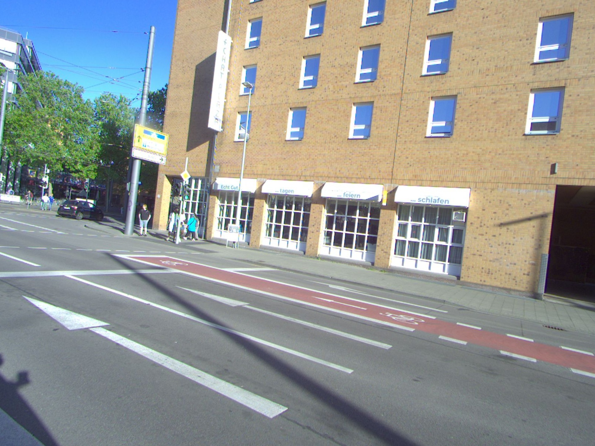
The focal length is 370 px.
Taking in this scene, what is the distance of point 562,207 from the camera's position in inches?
788

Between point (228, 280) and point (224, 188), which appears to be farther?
point (224, 188)

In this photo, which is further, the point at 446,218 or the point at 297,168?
the point at 297,168

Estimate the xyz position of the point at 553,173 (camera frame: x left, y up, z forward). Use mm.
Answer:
(-9826, 1829, 13940)

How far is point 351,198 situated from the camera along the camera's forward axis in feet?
59.0

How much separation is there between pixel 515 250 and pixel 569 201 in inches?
243

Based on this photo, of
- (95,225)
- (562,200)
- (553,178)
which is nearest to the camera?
(553,178)

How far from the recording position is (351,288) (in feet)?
39.5

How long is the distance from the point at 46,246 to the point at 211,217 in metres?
11.7

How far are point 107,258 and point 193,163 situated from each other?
47.5 feet

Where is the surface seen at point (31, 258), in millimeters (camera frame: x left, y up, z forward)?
(6720, -857, 9378)

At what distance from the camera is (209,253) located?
56.4 feet

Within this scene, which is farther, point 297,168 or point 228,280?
point 297,168

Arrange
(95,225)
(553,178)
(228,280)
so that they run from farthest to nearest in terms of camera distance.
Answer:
1. (95,225)
2. (553,178)
3. (228,280)

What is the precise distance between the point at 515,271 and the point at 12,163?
85599 millimetres

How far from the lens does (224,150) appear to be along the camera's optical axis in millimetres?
23202

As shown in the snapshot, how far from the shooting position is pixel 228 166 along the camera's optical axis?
75.2 feet

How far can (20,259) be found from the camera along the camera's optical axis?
889 centimetres

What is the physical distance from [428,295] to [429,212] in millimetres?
5830

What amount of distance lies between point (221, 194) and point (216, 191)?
0.35 metres

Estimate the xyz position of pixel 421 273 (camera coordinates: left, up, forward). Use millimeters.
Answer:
(-5566, -2183, 16318)

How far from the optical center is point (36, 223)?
21383 mm

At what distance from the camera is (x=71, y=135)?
58.0 m
